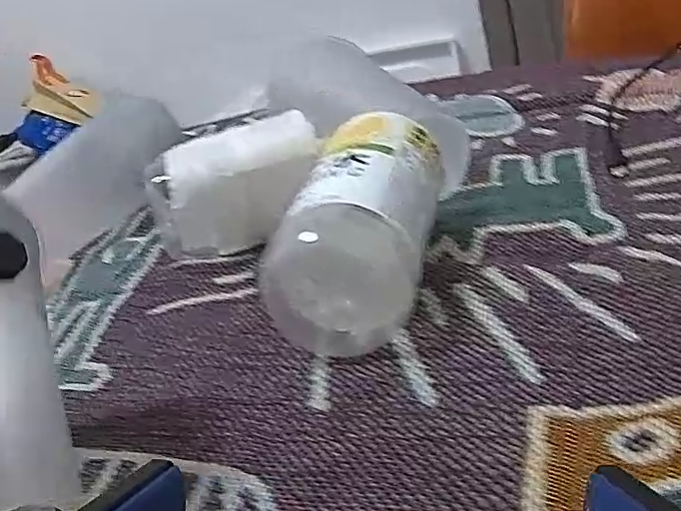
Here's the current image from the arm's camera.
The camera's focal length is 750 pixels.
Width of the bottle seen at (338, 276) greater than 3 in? No.
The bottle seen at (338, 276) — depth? The bottle seen at (338, 276) sits about 28.2 cm away.
